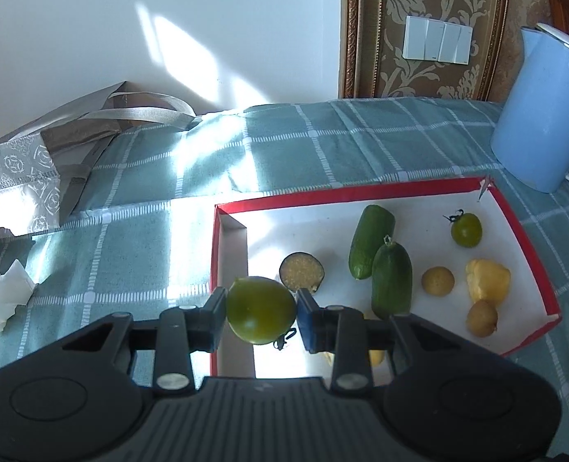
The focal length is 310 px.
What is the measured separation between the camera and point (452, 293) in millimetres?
252

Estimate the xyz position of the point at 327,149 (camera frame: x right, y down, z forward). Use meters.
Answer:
(0.057, -0.106, 0.389)

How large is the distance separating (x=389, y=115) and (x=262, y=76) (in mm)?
281

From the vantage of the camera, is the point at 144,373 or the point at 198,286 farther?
the point at 198,286

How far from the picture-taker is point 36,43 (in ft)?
1.218

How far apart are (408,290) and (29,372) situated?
22.8 cm

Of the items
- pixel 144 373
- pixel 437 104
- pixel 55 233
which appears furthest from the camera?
pixel 437 104

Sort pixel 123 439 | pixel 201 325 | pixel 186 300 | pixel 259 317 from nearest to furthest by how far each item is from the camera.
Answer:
pixel 123 439, pixel 201 325, pixel 259 317, pixel 186 300

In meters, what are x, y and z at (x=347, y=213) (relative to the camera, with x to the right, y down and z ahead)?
(0.064, -0.018, 0.307)

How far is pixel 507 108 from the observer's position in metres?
0.343

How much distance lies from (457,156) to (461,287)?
219mm

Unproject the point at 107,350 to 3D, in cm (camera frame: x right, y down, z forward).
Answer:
(-4.6, 3.2, 6.7)

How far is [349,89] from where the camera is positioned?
51.6cm

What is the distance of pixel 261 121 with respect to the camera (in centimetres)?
42.4

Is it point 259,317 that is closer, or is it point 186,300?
point 259,317

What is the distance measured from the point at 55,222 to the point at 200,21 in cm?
43.1

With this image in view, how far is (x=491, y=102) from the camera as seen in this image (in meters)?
0.502

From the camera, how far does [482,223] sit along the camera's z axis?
0.984 ft

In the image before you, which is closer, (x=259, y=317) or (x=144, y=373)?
(x=259, y=317)

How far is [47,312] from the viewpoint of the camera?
0.779 feet

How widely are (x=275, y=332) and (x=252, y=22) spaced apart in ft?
1.812

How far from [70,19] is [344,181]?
58.1cm

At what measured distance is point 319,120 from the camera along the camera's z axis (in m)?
0.426
